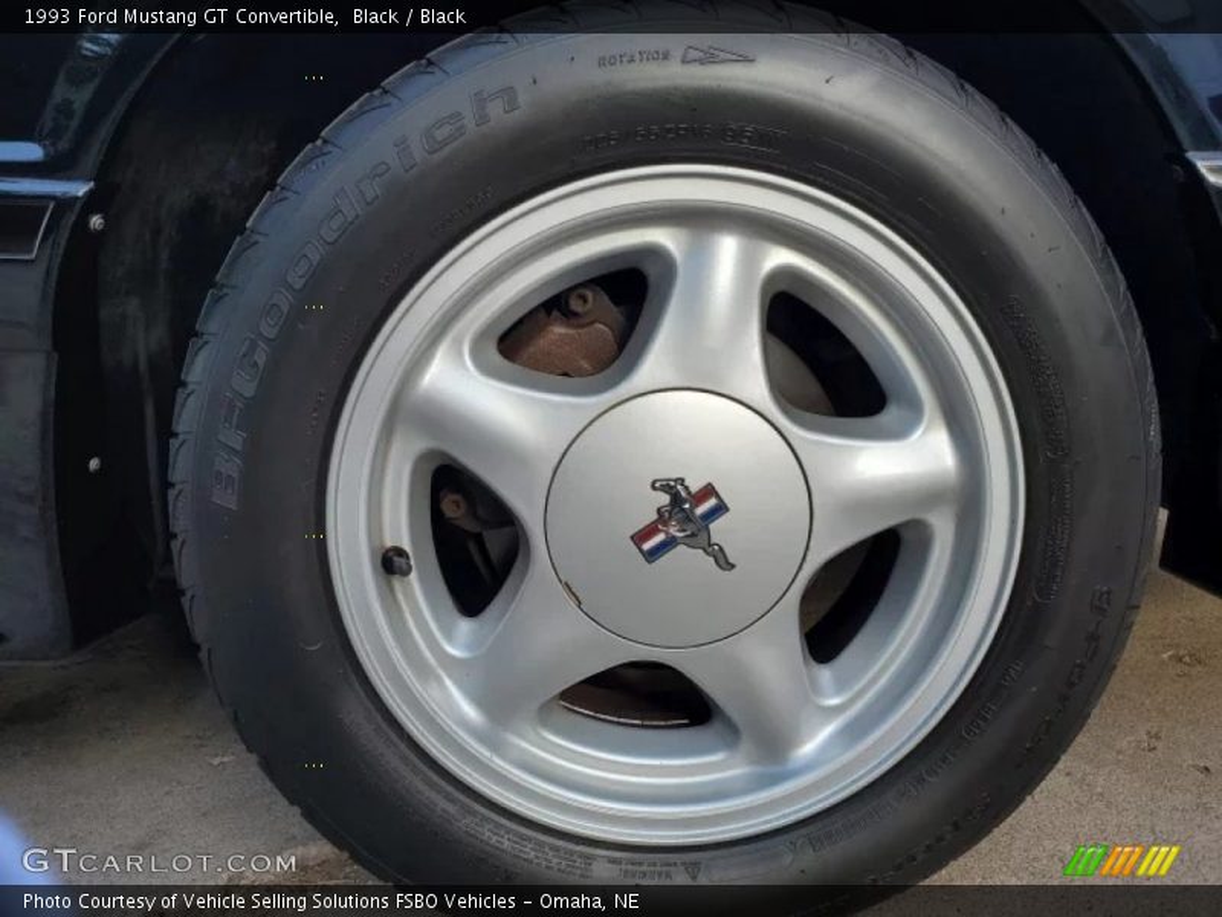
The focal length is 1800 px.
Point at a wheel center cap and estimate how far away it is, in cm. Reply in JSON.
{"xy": [678, 517], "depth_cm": 112.7}
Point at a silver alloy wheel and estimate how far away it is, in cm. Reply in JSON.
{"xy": [608, 483], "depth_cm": 112.6}
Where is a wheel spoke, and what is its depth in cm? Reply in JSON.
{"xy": [494, 425], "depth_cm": 113.1}
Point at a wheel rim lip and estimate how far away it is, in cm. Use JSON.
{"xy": [523, 783], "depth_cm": 117.6}
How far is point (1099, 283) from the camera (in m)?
1.119
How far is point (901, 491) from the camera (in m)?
1.143
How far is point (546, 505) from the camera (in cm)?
113.2
